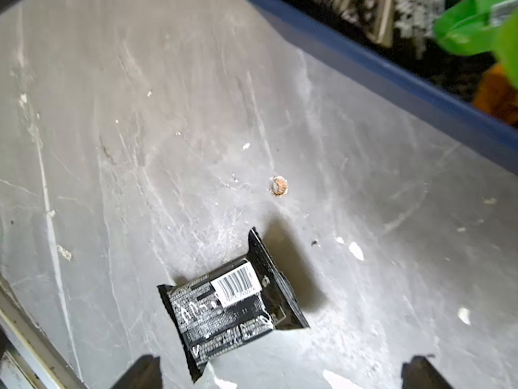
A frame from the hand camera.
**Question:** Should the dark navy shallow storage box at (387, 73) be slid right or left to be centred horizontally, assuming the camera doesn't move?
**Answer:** left

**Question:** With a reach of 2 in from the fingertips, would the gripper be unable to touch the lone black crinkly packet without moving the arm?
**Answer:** yes

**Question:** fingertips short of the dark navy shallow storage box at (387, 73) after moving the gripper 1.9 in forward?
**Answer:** yes

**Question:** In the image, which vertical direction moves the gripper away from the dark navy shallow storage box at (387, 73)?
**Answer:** down

